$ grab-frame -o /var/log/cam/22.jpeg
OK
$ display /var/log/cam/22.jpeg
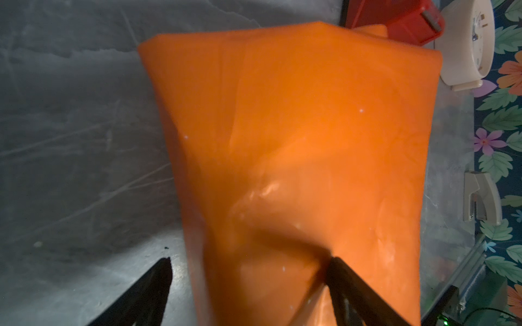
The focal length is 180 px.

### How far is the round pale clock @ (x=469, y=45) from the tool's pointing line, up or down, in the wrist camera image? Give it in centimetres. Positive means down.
-10.9

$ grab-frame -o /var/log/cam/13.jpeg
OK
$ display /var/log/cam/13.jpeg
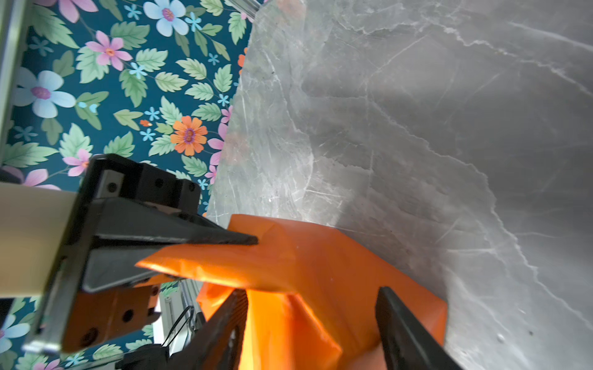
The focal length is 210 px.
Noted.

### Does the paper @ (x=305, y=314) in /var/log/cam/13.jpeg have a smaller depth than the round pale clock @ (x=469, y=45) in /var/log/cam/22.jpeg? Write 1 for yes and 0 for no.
1

